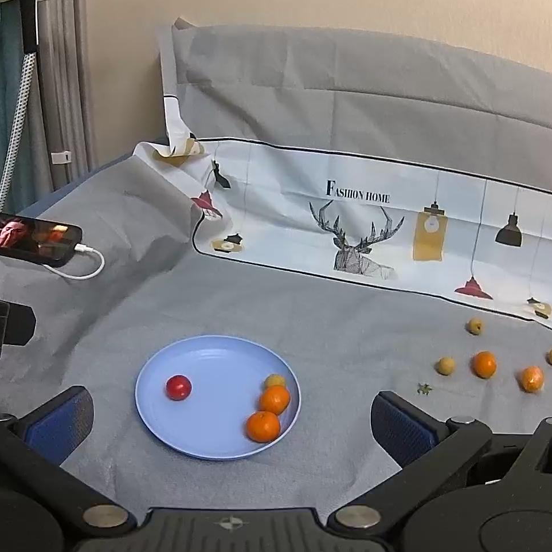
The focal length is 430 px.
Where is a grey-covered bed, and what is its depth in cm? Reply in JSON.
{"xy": [353, 320], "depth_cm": 65.8}
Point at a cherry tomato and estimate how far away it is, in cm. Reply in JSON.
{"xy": [177, 387], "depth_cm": 50.6}
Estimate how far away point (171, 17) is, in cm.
92.3
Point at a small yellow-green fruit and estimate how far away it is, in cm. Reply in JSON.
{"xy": [273, 381], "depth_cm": 52.7}
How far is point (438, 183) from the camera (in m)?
0.731
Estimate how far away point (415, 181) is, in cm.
74.6
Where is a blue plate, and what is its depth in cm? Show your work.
Location: (204, 360)
Edge pixels: (134, 398), (301, 398)
Apparent span = 301 − 134 = 167 px
True span ≈ 19.9 cm
Distance = focal length × true span ÷ apparent span = 430 × 19.9 ÷ 167 = 51.2 cm
